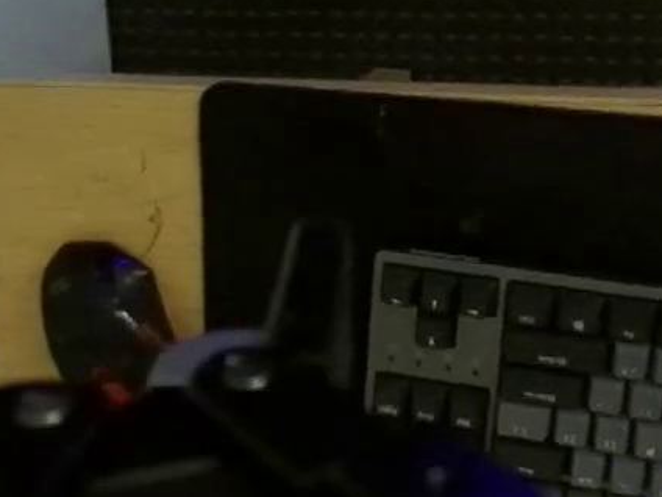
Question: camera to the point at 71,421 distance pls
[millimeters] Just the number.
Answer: 111

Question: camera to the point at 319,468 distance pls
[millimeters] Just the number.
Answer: 99

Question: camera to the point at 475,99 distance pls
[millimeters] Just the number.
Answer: 533

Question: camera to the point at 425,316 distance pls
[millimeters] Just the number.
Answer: 556

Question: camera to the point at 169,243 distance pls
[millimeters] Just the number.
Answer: 614

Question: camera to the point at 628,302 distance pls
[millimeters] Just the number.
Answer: 521

